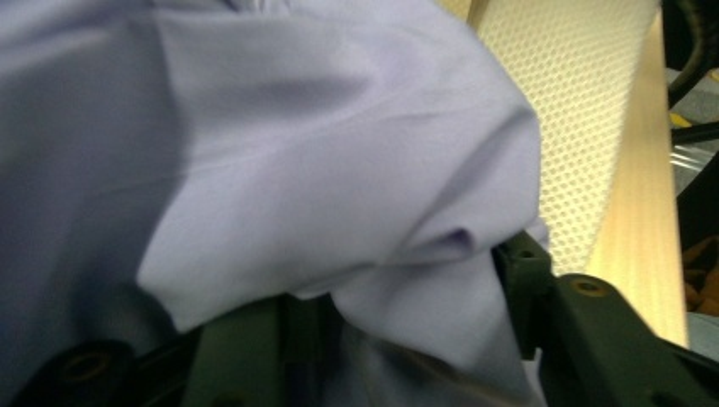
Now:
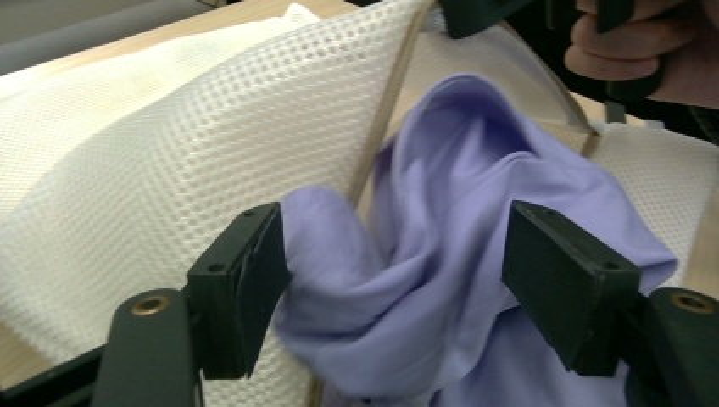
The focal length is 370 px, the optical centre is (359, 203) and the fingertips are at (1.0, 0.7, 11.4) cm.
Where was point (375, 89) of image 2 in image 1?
out of view
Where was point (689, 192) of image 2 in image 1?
[616, 40]
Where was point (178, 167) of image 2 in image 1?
out of view
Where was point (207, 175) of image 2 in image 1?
out of view
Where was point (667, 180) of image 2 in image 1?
[588, 28]
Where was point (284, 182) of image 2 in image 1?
out of view
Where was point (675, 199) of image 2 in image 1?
[600, 55]
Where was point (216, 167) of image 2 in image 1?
out of view
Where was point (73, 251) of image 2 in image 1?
out of view
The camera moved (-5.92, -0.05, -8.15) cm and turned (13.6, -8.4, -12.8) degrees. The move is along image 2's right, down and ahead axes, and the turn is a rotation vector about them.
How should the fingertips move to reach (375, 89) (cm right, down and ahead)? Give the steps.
Same point in image 1: out of view, so can't triangulate
Depth by eye ≈ 13.8 cm
Right of the camera = (x - centre x) · depth / focal length = (375 - 359) · 13.8 / 370 = 0.6 cm
Down from the camera = (y - centre y) · depth / focal length = (89 - 203) · 13.8 / 370 = -4.3 cm
Offset = (right, down, depth) - fingertips = (0.6, -4.3, 13.8) - (1.0, 0.7, 11.4) = (-0.4, -5.0, 2.4) cm
Is that point where the fingertips would close? no
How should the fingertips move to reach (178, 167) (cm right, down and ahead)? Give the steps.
Same point in image 1: out of view, so can't triangulate
Depth by eye ≈ 13.7 cm
Right of the camera = (x - centre x) · depth / focal length = (178 - 359) · 13.7 / 370 = -6.7 cm
Down from the camera = (y - centre y) · depth / focal length = (167 - 203) · 13.7 / 370 = -1.3 cm
Offset = (right, down, depth) - fingertips = (-6.7, -1.3, 13.7) - (1.0, 0.7, 11.4) = (-7.7, -2.0, 2.3) cm
Is that point where the fingertips would close? no
